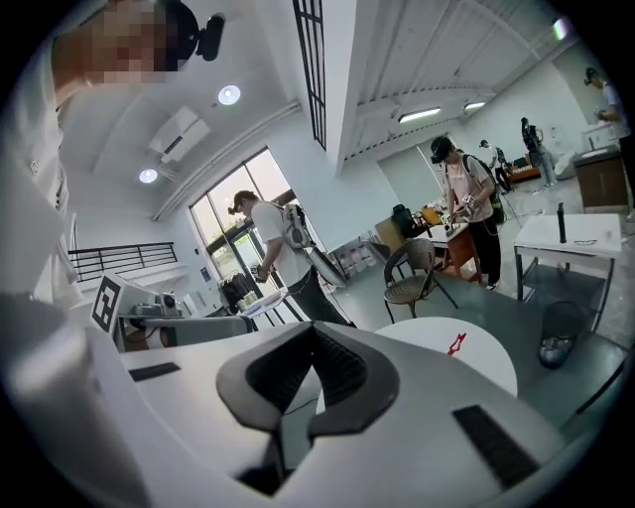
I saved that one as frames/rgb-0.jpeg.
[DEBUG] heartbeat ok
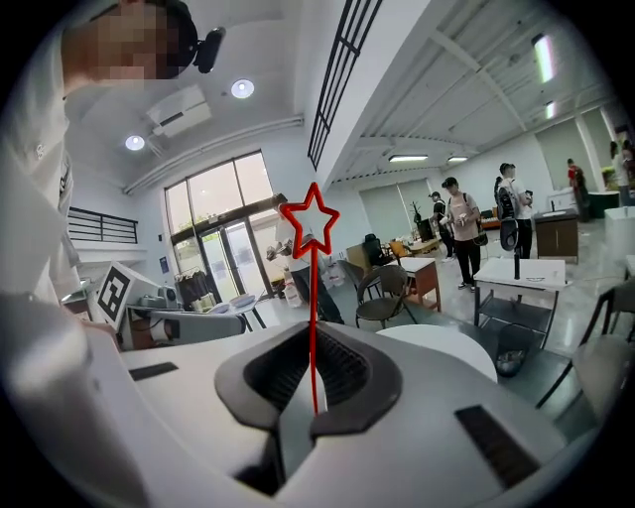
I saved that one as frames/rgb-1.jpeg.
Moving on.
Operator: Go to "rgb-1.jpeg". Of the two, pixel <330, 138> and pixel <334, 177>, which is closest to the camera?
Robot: pixel <330, 138>
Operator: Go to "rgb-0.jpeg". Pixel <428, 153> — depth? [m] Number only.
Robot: 3.62
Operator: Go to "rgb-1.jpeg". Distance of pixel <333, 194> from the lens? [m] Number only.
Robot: 4.21
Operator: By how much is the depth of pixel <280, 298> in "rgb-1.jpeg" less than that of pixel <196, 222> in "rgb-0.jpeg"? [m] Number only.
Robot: 0.65
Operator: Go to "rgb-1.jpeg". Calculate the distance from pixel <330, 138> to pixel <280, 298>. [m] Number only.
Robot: 3.88
